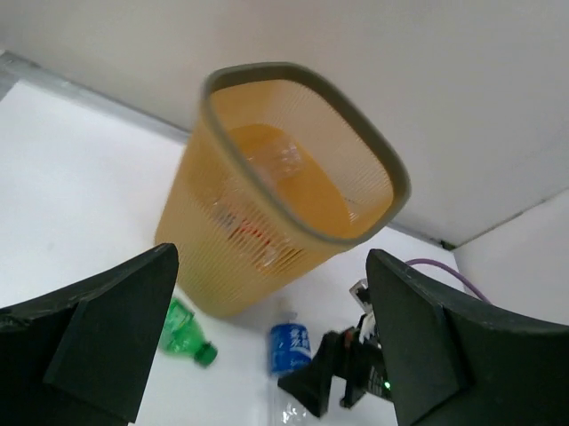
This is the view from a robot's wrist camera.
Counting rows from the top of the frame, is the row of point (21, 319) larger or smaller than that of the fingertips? Larger.
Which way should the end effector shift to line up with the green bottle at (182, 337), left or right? Left.
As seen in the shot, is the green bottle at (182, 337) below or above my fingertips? Below.
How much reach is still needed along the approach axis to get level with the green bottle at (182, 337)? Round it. Roughly 9 cm.
